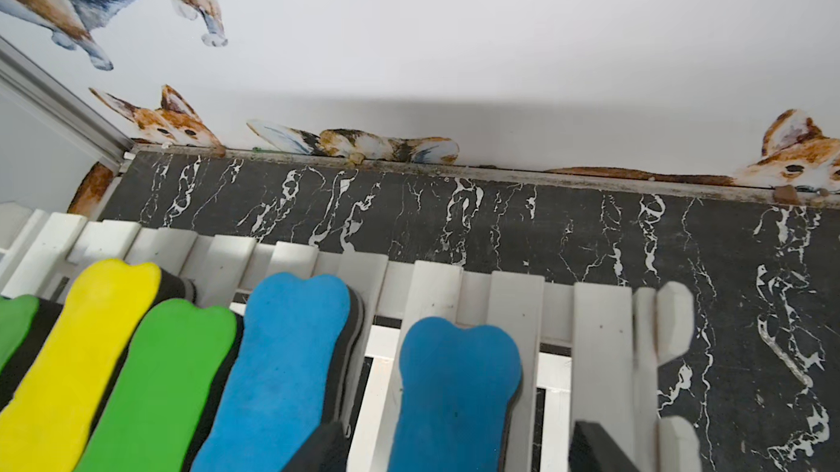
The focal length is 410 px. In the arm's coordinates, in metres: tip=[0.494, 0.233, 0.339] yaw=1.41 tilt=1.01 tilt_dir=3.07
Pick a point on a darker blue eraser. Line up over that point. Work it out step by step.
Darker blue eraser: at (448, 428)
Spot straight below the gripper: (488, 452)
Offset right in the image ≈ -0.012 m
Offset up in the image ≈ 0.005 m
Image right, in the arm's axes = (cos(yaw), sin(yaw)) = (cos(1.41), sin(1.41)) = (0.160, 0.987)
Image up, in the arm's axes = (-sin(yaw), cos(yaw)) = (-0.987, 0.160)
Move = offset right × image right + offset up × image up = -0.012 × (0.160, 0.987) + 0.005 × (-0.987, 0.160) = (-0.007, -0.011) m
New position = tip + move = (0.494, 0.233) + (-0.007, -0.011) = (0.487, 0.222) m
Length of the move = √((-0.007)² + (-0.011)²) = 0.013 m
Lined up already (within 0.02 m)? 0.013 < 0.02, so yes
